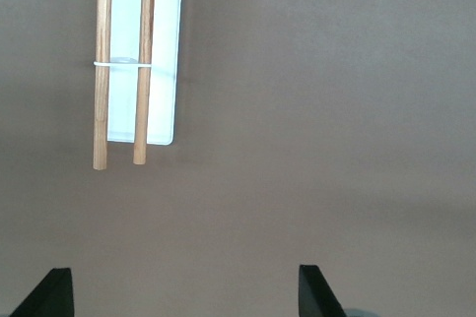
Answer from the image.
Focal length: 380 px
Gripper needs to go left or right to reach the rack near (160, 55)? Left.
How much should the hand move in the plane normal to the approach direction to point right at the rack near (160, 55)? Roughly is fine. Left by 0.06 m / up by 0.13 m.
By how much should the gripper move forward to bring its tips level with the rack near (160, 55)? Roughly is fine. 0.38 m.
